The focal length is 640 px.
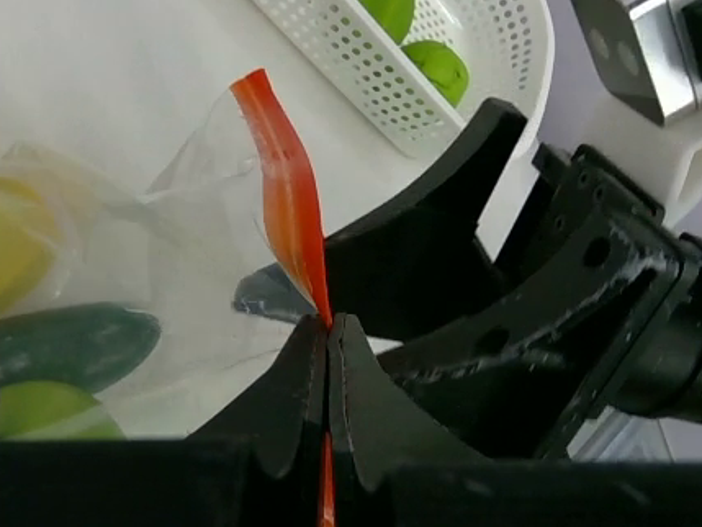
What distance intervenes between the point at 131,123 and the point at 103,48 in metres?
0.049

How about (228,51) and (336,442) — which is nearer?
(336,442)

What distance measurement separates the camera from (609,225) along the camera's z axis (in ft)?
0.500

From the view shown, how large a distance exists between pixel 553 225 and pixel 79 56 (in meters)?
0.298

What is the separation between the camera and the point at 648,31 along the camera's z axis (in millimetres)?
161

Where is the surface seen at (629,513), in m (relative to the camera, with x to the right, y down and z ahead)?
(0.014, 0.013, 0.033)

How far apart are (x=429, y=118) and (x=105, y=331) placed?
29.2 centimetres

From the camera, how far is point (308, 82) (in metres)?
0.490

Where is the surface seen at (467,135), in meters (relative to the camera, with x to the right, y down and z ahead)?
(0.042, -0.046, 0.231)

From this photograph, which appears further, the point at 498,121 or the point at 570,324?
the point at 498,121

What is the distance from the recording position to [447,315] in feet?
0.822

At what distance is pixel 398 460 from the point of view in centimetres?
7.4

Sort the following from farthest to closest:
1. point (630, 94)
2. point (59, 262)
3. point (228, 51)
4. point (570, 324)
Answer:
point (228, 51)
point (59, 262)
point (630, 94)
point (570, 324)

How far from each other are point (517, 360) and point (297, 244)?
0.204 feet

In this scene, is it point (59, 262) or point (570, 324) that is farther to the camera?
point (59, 262)

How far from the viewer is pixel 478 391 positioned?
167mm

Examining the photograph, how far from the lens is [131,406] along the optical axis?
0.335 m

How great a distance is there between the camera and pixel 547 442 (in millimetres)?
166

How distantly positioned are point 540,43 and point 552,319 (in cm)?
51.3

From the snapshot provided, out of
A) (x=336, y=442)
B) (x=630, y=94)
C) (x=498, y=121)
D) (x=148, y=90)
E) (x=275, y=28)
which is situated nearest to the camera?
(x=336, y=442)

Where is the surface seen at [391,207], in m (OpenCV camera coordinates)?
(0.015, -0.021, 0.236)

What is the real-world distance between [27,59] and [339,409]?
33.7 centimetres

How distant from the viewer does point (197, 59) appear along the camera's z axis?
0.422 meters
